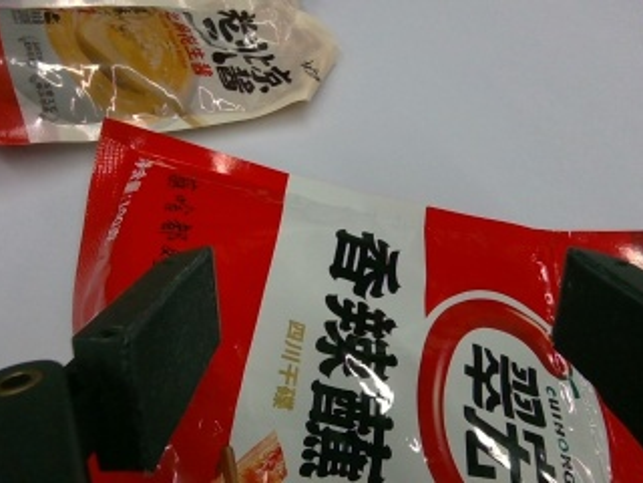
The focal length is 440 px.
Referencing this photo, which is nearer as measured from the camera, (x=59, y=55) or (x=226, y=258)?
(x=226, y=258)

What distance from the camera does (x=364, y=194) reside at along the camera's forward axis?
0.588ft

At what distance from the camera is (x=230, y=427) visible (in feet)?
0.371

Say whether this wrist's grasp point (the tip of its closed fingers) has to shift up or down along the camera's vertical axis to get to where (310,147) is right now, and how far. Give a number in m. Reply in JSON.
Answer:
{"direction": "up", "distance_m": 0.047}

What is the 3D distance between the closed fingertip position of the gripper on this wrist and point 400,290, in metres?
0.047

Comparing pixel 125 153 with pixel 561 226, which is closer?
pixel 125 153

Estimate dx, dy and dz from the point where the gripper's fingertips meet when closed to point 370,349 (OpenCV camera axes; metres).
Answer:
(0.000, 0.028, 0.028)

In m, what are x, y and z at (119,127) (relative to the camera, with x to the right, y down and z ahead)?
(-0.070, -0.040, 0.157)

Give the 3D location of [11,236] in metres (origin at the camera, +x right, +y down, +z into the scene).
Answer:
(-0.102, -0.002, 0.150)

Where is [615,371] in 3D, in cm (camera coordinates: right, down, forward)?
(5.3, 2.3, 7.5)

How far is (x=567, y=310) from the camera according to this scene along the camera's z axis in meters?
0.088

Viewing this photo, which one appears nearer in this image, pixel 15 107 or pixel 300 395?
pixel 300 395

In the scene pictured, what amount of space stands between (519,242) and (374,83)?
0.108 meters

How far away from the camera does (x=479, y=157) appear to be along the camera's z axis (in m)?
0.204

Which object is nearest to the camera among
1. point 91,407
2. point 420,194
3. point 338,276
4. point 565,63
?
point 91,407

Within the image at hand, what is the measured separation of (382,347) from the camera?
5.57 inches

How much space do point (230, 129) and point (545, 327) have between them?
0.488 ft

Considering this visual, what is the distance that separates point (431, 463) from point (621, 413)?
6.5 centimetres

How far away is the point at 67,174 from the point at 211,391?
0.340 ft

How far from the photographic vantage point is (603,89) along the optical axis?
0.252 meters

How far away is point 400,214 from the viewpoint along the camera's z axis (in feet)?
0.579

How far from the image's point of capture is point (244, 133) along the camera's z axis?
0.620ft

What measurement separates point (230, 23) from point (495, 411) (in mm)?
208

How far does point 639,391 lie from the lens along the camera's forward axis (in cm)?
7.0

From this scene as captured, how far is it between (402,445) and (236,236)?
82 millimetres

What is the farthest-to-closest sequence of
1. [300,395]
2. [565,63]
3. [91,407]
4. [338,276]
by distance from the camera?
[565,63] → [338,276] → [300,395] → [91,407]

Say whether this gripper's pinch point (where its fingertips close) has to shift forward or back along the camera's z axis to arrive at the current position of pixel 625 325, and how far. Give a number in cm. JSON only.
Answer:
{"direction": "back", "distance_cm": 3.9}
